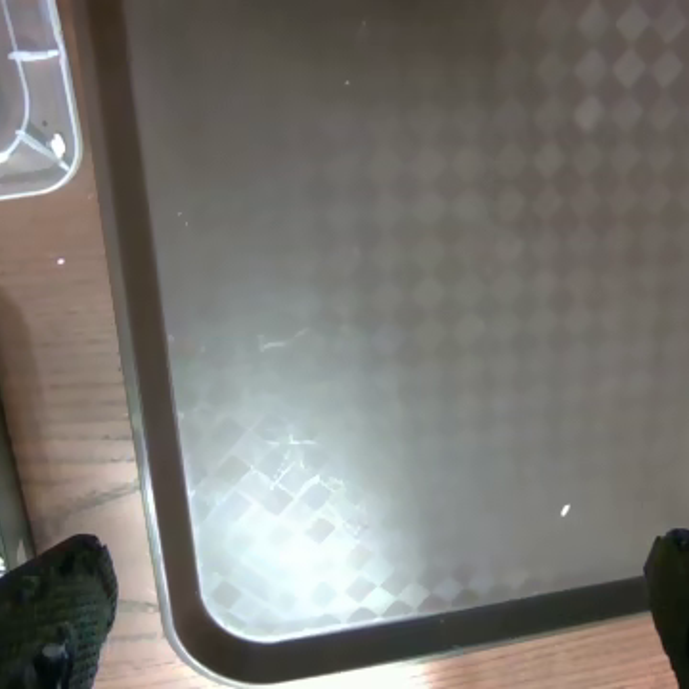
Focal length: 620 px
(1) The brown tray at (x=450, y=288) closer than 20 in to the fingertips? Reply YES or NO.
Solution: YES
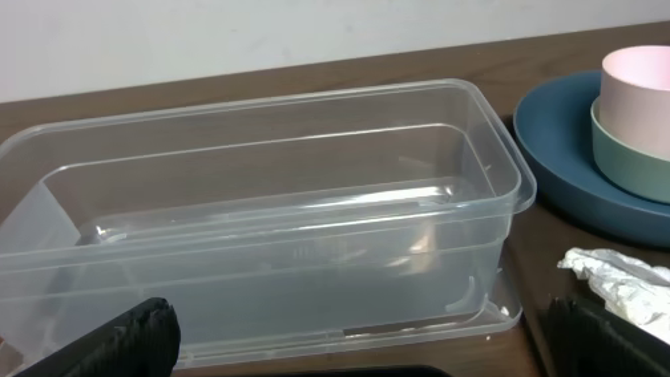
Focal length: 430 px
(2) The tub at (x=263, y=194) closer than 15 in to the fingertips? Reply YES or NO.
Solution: YES
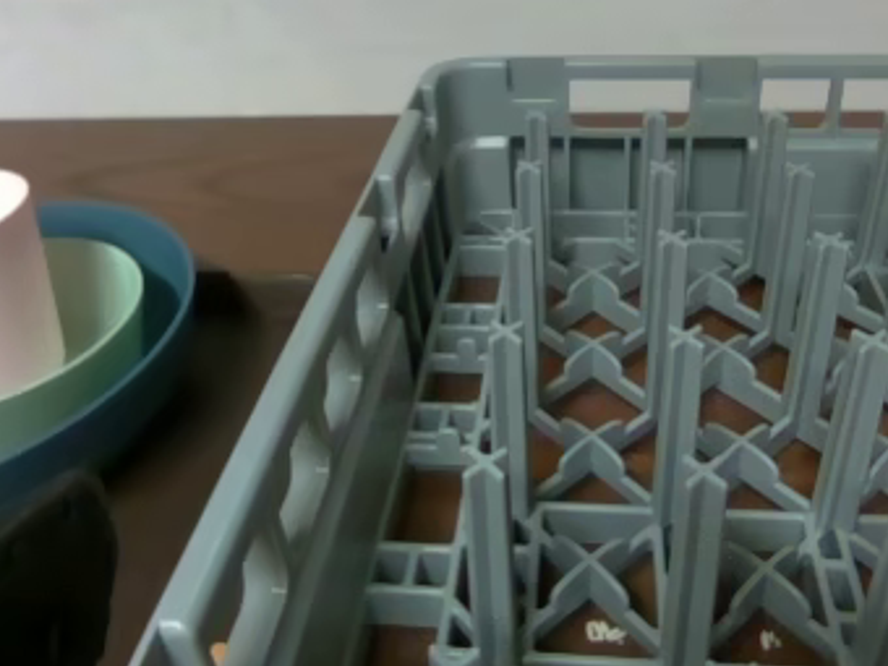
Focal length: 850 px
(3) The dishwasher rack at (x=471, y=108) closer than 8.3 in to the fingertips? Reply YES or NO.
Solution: NO
